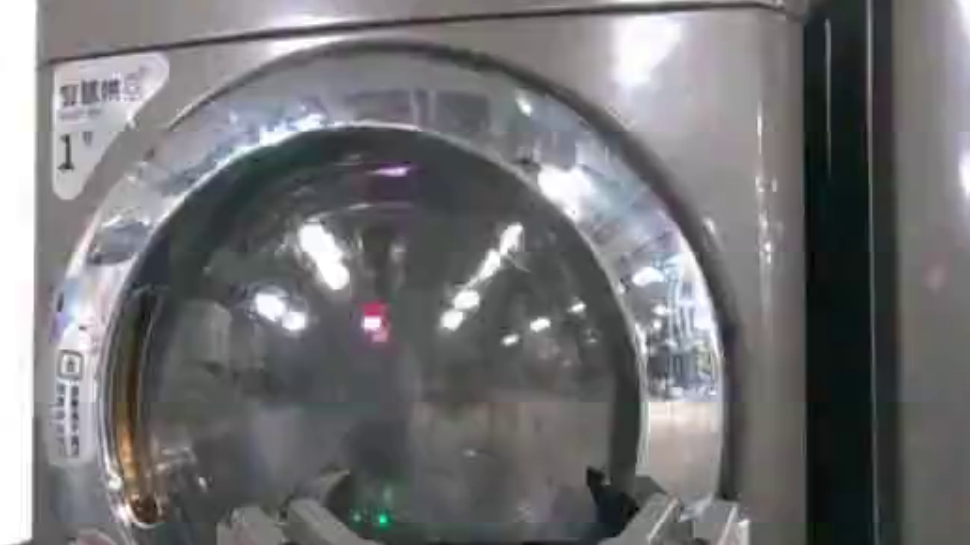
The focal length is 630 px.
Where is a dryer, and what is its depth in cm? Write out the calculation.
Pixel: (422, 280)
Opposite edges: (37, 325), (802, 327)
Apparent size = sqrt((802 - 37)**2 + (327 - 325)**2) = 765 px
True size ~ 67.7 cm
Distance = focal length * true size / apparent size = 630 * 67.7 / 765 = 55.8 cm
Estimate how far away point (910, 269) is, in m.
0.469
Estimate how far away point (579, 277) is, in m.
0.523
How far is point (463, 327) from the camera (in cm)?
54.7
